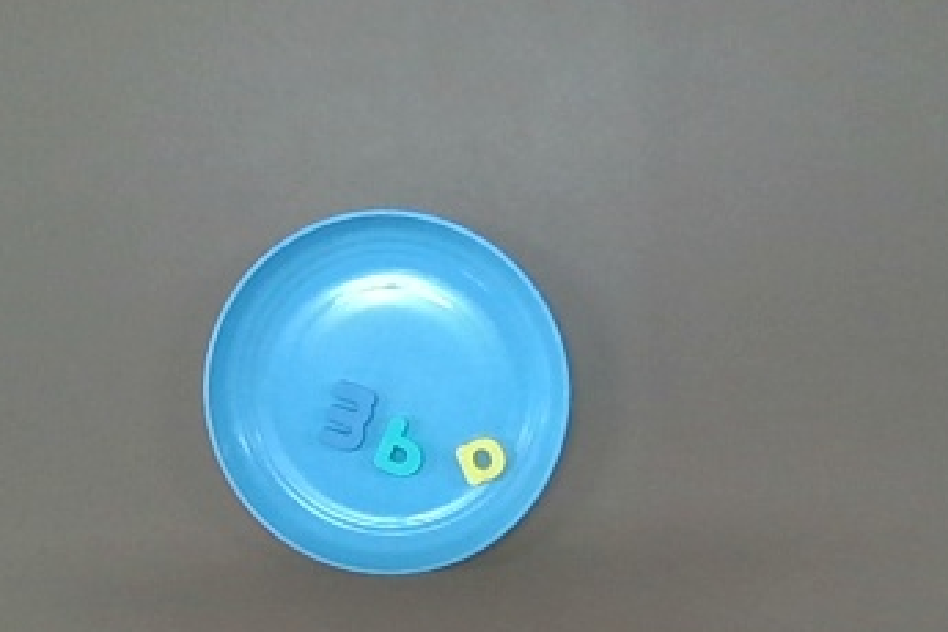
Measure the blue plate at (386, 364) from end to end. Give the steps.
Physical span ≈ 19.7 cm
Opposite edges: (204, 391), (567, 391)
Span in the image = 567 - 204 = 363 px
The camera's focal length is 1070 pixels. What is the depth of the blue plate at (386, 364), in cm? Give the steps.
Depth = focal length × physical span / span in the image = 1070 × 19.7 / 363 = 58.1 cm
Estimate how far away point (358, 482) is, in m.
0.601
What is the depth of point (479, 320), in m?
0.589
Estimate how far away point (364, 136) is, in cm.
58.1
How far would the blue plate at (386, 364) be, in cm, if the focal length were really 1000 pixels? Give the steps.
Depth = focal length × physical span / span in the image = 1000 × 19.7 / 363 = 54.3 cm
